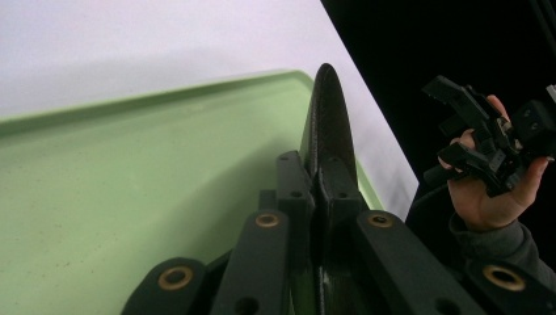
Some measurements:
Estimate the true distance between the point at (426, 88) and the point at (222, 227). (Unit: centimeters) Just the number.
29.3
Distance from camera: which is greater, the point at (379, 55) or the point at (43, 232)?
point at (379, 55)
Not the pixel distance, the real one: how far is the point at (43, 232) from the point at (379, 55) in centimeters? Just the number.
106.1
What's the range from the camera to the point at (102, 13) in centimeters? Just the number.
18.7
Depth of the point at (38, 100) from the viewer in centimeters? Just the number.
14.3
Which is nearest the camera out of the point at (426, 88) and the point at (222, 227)?
point at (222, 227)
